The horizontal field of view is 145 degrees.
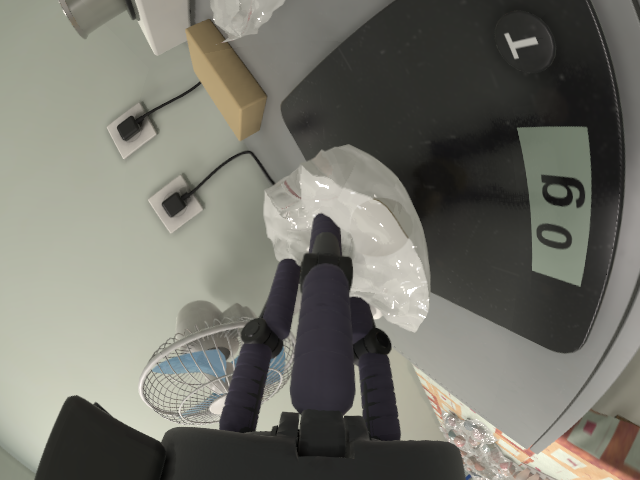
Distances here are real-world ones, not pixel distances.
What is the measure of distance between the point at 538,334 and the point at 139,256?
58.1 cm

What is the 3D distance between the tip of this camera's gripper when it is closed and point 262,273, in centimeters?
43.1

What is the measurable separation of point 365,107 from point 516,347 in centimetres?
19.2

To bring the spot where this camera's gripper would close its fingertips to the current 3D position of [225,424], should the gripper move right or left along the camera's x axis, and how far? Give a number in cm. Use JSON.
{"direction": "left", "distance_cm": 3.4}

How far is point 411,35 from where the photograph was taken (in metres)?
0.064

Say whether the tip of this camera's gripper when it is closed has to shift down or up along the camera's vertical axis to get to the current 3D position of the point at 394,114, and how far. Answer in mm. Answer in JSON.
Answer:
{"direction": "up", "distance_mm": 71}

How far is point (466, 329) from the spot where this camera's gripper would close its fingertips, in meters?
0.156

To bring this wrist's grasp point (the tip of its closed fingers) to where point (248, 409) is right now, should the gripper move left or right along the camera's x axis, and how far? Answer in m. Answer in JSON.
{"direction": "left", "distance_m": 0.027}

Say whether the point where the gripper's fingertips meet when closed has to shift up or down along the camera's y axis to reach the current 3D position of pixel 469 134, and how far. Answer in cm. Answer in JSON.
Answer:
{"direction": "up", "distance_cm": 5.3}

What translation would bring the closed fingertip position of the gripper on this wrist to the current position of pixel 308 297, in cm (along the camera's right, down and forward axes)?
(-0.4, 0.0, -6.5)

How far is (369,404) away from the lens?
0.264 ft

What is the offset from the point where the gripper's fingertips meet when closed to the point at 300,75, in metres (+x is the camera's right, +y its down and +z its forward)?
(-0.016, -0.141, 0.035)

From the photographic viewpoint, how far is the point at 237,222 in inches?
19.48

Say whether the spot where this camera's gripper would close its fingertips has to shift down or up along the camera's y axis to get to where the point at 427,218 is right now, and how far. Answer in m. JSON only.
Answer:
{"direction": "up", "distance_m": 0.026}

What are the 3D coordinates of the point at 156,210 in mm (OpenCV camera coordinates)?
(-313, -57, 414)

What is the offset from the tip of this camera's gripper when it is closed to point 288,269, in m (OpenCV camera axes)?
(-0.018, 0.001, 0.003)

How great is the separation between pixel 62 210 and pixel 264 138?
0.458 meters

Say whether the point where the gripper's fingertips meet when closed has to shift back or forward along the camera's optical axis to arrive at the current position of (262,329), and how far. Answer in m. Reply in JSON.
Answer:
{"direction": "back", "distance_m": 0.031}

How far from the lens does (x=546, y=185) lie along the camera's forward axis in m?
0.057

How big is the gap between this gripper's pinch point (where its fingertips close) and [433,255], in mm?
69
